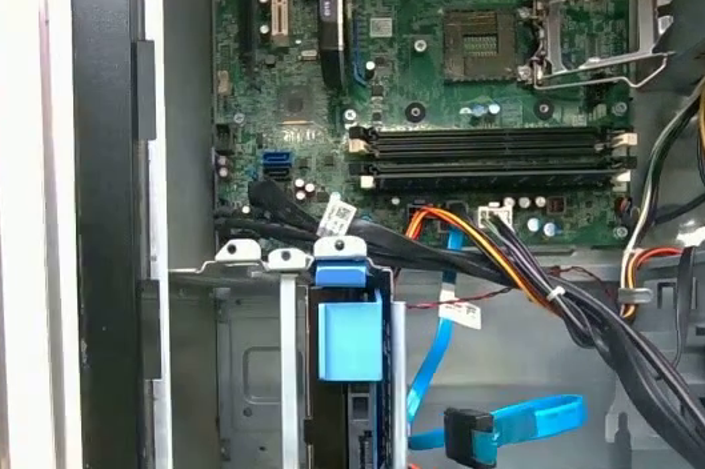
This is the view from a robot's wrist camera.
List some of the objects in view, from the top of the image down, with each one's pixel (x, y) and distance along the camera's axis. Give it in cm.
1. black RAM slot: [587, 141], 29.9 cm
2. black RAM slot: [432, 152], 30.3 cm
3. black RAM slot: [619, 164], 29.3 cm
4. black RAM slot: [396, 179], 29.0 cm

